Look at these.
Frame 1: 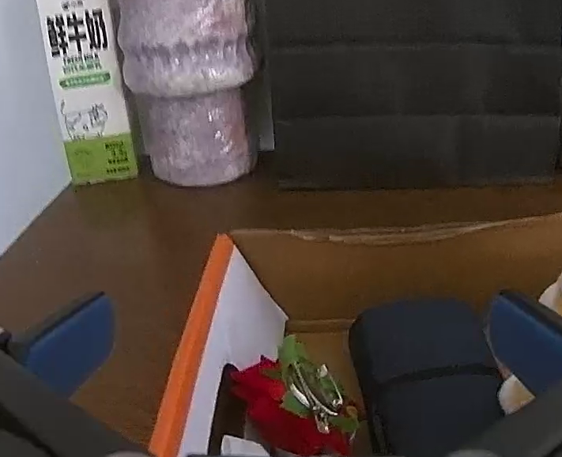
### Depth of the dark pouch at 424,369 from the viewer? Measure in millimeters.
Approximately 277 mm.

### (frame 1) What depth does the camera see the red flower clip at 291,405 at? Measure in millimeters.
Approximately 243 mm.

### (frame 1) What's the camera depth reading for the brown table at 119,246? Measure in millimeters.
Approximately 477 mm.

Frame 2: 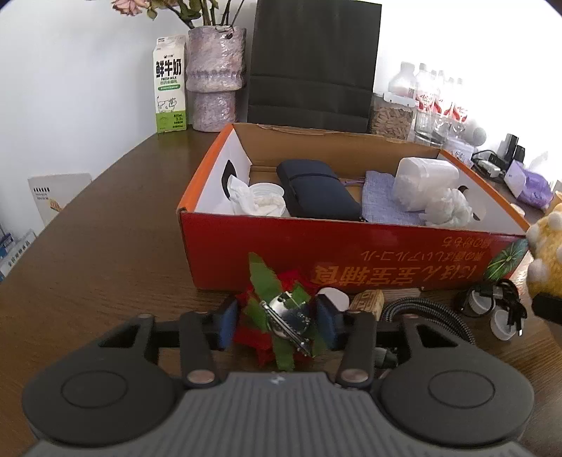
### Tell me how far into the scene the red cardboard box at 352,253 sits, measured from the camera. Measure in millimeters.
Approximately 168 mm.

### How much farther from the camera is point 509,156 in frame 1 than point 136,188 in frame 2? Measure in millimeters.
170 mm.

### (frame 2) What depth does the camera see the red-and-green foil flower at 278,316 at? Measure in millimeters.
Approximately 133 mm.

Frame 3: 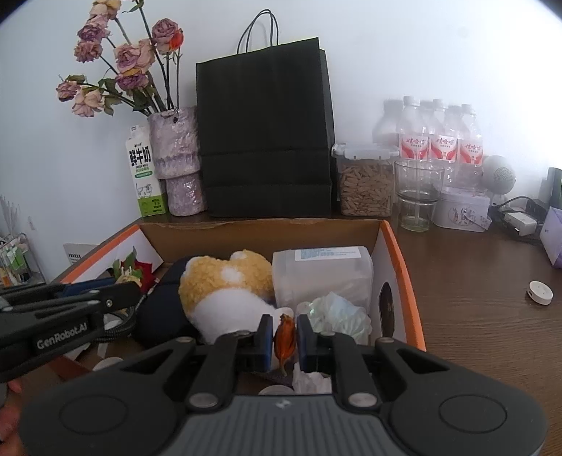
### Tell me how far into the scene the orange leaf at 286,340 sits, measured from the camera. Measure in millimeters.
Approximately 121 mm.

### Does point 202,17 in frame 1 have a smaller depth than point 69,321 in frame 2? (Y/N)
N.

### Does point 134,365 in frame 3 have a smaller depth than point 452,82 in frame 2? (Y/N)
Y.

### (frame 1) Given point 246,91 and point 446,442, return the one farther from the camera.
Point 246,91.

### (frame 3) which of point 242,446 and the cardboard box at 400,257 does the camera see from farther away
The cardboard box at 400,257.

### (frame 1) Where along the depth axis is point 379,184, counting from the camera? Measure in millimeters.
Approximately 528 mm.

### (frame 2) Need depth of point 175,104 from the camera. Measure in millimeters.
Approximately 514 mm.

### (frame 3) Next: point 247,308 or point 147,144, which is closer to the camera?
Point 247,308.

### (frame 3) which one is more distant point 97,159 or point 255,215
Point 97,159.

